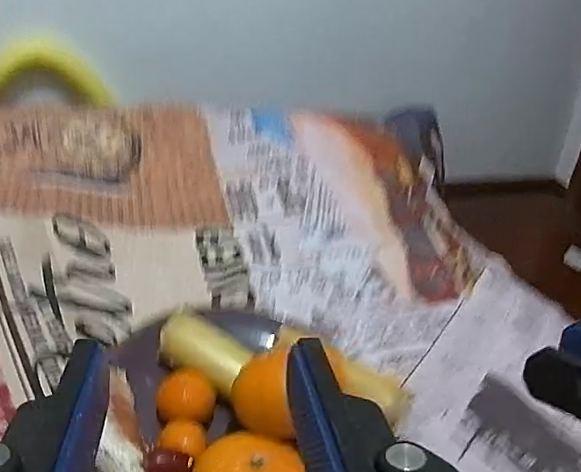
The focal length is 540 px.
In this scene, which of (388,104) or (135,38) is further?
(388,104)

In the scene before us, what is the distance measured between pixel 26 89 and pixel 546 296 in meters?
1.65

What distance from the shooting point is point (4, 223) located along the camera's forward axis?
0.46 m

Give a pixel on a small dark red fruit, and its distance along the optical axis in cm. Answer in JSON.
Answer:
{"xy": [165, 465], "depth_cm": 27.1}

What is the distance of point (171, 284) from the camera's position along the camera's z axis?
1.558ft

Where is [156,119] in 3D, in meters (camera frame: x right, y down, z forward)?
(-0.174, -0.155, 0.686)

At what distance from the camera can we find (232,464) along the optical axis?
262 mm

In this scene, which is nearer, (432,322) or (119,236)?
(432,322)

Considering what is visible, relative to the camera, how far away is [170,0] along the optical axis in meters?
1.25

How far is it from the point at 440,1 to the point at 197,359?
1.56m

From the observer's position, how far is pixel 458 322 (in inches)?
18.91

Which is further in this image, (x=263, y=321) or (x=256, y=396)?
(x=263, y=321)

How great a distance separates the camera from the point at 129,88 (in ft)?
4.40

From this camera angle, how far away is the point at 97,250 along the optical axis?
1.597ft

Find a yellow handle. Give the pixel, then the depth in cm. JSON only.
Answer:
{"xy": [47, 68], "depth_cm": 118.9}

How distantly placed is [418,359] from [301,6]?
121.4 cm

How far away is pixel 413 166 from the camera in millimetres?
755

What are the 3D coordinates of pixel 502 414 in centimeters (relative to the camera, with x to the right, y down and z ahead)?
(17.6, 14.3, 40.0)

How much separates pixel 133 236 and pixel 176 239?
0.141ft
